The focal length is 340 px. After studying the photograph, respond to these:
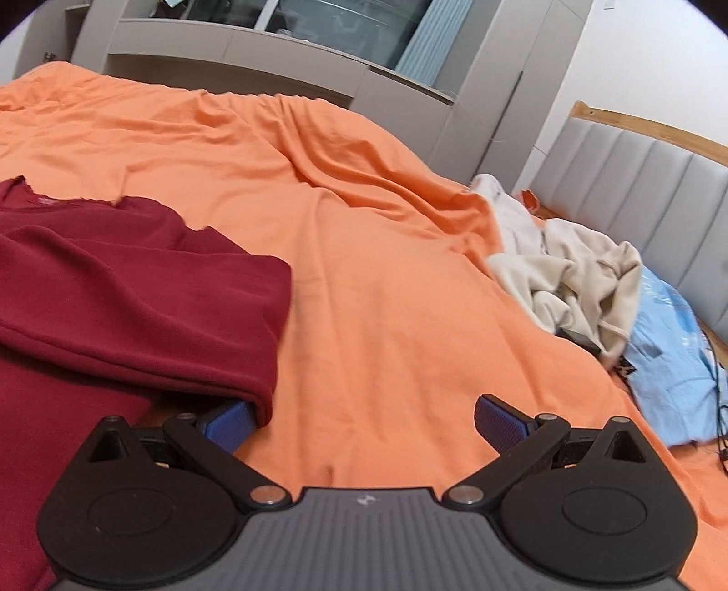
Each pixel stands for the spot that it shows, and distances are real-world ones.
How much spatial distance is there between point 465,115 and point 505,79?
13.06 inches

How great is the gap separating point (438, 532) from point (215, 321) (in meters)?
0.162

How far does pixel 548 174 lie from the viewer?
3.631 feet

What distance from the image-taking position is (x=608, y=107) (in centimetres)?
104.8

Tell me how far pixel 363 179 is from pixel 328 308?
443 mm

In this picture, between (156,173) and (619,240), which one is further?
(619,240)

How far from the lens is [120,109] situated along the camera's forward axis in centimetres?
52.1

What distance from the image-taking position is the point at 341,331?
0.742 feet

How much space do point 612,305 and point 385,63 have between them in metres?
2.357

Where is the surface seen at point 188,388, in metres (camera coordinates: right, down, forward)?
(-0.077, 0.031, 0.129)

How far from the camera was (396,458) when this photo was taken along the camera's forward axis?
17.5 centimetres

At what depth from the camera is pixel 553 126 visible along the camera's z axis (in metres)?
1.425

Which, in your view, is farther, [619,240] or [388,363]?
[619,240]

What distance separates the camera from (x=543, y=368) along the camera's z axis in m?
0.255

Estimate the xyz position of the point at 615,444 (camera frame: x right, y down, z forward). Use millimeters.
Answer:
(69, 36, 70)

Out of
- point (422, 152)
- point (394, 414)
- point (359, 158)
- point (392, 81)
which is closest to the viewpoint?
point (394, 414)

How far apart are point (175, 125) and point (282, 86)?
1.078 m

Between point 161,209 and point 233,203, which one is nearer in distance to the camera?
point 161,209

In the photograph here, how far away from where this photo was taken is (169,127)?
0.523 meters

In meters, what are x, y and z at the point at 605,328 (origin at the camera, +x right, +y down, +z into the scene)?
(0.328, 0.015, 0.383)

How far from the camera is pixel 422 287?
0.278 m

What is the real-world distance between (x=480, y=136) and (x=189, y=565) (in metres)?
1.878

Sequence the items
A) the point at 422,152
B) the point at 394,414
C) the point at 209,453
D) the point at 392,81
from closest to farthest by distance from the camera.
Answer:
the point at 209,453, the point at 394,414, the point at 392,81, the point at 422,152
